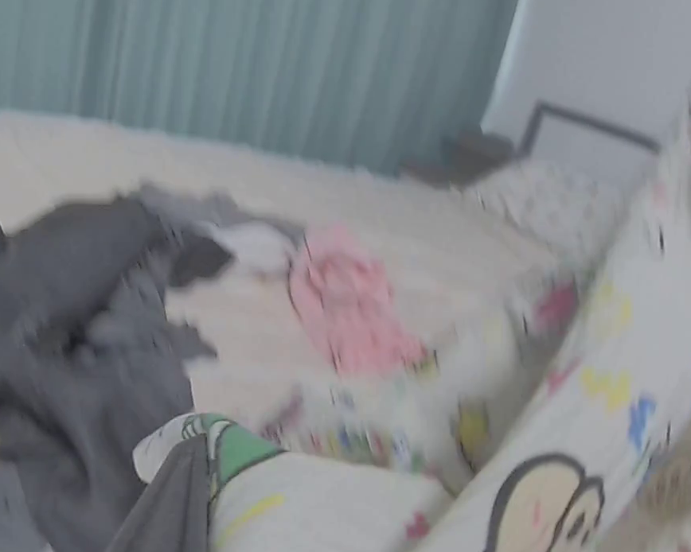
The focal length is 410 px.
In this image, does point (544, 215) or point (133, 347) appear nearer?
point (133, 347)

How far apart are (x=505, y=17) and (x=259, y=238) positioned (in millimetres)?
1882

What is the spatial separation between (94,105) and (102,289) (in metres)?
1.249

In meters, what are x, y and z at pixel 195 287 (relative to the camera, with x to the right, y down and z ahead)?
(-0.177, 0.016, 0.473)

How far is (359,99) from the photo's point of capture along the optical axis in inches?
62.49

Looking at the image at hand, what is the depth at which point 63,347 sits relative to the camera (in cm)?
22.2

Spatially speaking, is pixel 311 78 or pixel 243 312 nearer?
pixel 243 312

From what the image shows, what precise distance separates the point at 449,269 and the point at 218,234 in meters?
0.493

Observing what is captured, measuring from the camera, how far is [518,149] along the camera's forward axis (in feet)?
5.789

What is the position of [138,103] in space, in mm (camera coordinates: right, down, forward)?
(-691, -604, 1220)

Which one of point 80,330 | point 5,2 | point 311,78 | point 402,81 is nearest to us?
point 80,330

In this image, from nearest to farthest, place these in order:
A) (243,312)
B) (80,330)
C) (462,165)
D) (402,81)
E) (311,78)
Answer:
1. (80,330)
2. (243,312)
3. (311,78)
4. (402,81)
5. (462,165)

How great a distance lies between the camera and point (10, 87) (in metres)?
0.984

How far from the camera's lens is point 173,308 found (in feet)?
1.397

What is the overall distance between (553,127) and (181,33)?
1.477 meters

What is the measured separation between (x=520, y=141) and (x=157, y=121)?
4.930 ft

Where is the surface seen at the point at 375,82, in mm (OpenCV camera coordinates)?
(152, -771, 1600)

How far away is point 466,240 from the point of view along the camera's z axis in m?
1.050

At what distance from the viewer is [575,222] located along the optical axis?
1.281 meters

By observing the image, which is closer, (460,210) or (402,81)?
(460,210)

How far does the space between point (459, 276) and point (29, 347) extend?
2.397ft

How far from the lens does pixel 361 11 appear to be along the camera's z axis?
1.415m

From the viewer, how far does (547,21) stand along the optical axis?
5.257ft
